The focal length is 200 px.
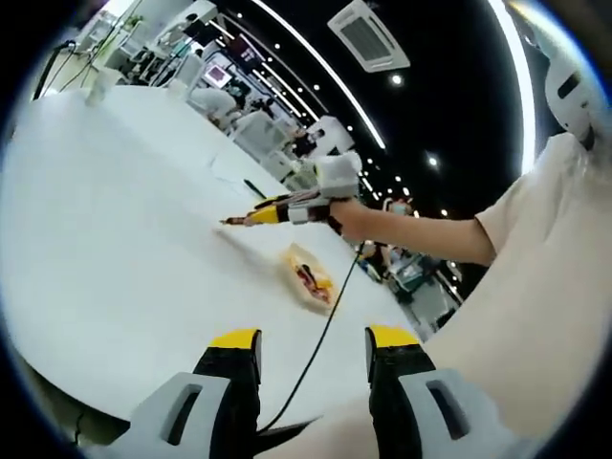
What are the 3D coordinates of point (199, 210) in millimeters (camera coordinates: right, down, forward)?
(-217, -46, 355)

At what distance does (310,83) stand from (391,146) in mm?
2729

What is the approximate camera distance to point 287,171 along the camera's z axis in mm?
2966

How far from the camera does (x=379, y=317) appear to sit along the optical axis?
85.3 centimetres

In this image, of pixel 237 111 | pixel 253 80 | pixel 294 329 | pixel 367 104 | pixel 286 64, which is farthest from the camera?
pixel 253 80

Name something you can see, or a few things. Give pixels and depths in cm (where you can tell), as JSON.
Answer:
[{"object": "shallow yellowish container", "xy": [308, 275], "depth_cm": 50.3}, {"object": "black cable", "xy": [316, 349]}]

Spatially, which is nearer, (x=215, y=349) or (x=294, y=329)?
(x=215, y=349)

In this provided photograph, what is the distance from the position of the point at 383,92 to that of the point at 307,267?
3649 millimetres

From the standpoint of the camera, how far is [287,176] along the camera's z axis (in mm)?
3054

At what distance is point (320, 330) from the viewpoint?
0.41 metres

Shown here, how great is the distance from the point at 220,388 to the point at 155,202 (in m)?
0.32

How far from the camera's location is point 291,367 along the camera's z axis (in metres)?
0.26

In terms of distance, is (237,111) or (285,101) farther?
(285,101)

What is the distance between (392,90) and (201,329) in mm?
3780

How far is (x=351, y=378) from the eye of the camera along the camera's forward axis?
34.8 centimetres

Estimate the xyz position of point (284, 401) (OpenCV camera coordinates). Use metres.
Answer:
(-0.034, 0.219, 0.199)

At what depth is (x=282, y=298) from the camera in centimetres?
38.7

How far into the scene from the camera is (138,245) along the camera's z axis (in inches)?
7.36
